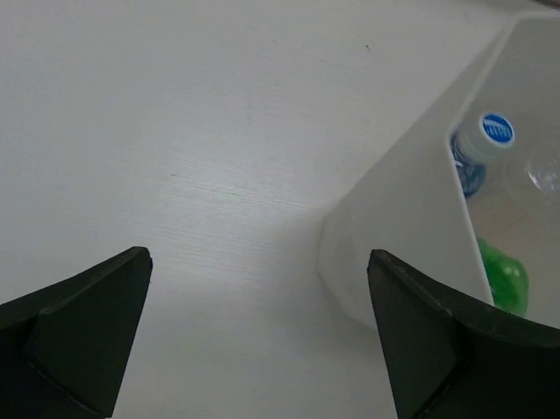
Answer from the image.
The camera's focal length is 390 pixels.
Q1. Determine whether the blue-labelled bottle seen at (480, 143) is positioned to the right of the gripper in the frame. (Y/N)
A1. Y

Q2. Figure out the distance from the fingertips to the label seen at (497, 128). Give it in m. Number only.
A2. 0.23

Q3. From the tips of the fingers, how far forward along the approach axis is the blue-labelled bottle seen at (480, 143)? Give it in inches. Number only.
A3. 6

